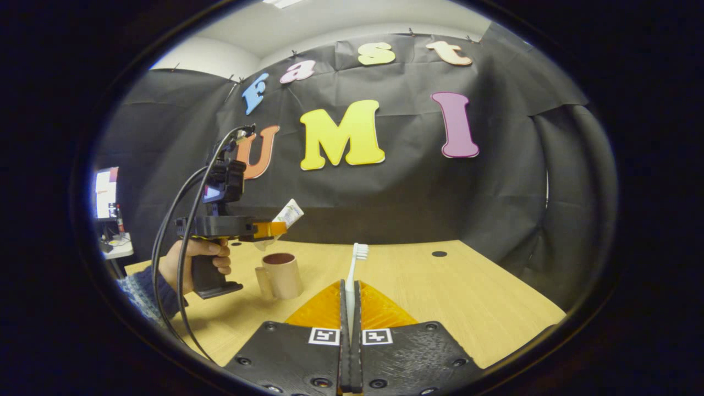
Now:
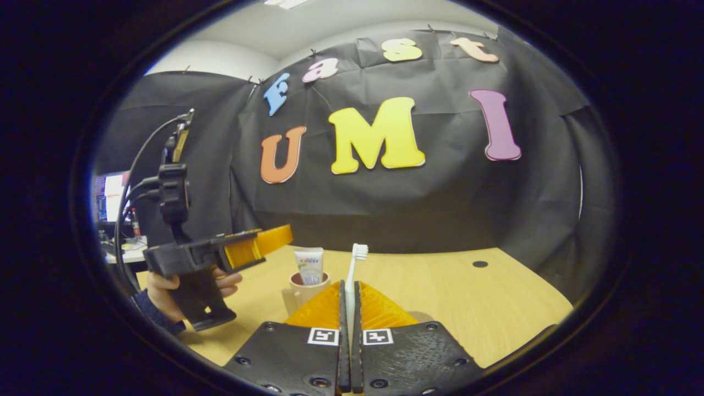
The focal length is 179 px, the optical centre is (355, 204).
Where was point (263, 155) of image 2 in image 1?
[238, 152]
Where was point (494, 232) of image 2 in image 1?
[453, 225]
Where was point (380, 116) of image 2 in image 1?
[347, 118]
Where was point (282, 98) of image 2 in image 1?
[260, 97]
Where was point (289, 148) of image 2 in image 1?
[263, 145]
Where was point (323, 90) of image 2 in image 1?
[297, 91]
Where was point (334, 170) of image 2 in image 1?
[303, 167]
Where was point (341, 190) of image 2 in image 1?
[308, 184]
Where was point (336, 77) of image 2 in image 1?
[311, 79]
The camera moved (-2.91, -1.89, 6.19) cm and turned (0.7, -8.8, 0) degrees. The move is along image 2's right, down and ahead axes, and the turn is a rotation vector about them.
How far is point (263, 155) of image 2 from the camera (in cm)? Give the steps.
In image 1: (238, 152)
Lens distortion: too large to triangulate
Estimated depth ≈ 86.6 cm
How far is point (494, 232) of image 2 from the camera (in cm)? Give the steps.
In image 1: (453, 225)
Lens distortion: too large to triangulate
Estimated depth ≈ 49.6 cm
